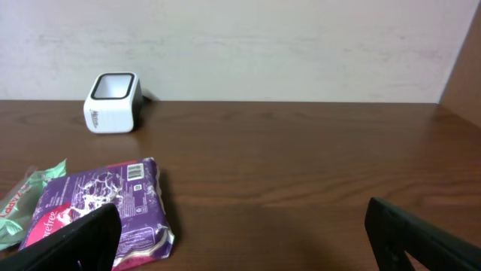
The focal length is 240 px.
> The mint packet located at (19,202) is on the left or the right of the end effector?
left
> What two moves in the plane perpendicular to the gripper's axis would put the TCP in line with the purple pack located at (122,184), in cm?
left by 12.8; down by 8.9
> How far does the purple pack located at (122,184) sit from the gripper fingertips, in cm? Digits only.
21.4
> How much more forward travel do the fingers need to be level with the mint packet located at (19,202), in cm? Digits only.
12.9
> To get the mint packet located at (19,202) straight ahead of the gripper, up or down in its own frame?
down
